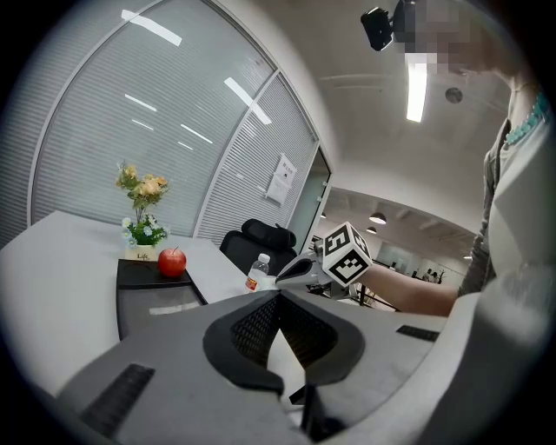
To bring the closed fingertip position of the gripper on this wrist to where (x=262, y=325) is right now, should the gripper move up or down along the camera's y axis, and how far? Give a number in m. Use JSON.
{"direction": "down", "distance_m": 0.017}

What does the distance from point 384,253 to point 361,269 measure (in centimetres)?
576.1

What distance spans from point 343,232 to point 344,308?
17.1 cm

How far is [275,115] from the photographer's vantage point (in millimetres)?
1053

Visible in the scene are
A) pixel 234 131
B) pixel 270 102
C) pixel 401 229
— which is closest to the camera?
pixel 234 131

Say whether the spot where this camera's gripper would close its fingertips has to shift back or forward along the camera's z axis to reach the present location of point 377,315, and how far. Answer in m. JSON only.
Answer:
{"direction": "back", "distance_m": 0.058}

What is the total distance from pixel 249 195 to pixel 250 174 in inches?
7.63

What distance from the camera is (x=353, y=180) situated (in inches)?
92.37

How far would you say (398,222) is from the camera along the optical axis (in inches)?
148.98

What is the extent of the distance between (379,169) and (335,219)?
3014mm

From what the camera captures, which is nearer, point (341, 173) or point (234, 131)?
point (234, 131)

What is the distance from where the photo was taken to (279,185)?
139.8 centimetres

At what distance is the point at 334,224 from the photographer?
508.0 cm

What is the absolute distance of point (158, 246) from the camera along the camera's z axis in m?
0.511

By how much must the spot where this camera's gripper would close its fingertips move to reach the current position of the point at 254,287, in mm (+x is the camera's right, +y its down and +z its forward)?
(-99, 176, 327)

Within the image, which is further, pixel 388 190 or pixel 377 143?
pixel 377 143

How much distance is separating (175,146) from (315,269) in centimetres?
94.5

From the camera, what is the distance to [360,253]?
0.182 meters

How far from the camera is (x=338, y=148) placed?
2.277m

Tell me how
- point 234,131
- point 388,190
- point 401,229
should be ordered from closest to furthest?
point 234,131, point 388,190, point 401,229

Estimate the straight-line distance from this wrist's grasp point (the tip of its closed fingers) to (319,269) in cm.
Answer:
15.7

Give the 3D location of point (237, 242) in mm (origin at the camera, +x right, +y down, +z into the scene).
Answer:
(-299, 140, 905)

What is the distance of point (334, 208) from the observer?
4.877 m

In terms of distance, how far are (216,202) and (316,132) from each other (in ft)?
5.288

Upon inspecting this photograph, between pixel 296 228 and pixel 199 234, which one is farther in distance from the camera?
pixel 296 228

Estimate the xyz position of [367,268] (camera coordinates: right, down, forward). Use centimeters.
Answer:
(14.7, 7.5, 19.0)

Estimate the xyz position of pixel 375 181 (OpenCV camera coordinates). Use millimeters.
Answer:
(1836, -806, 2117)
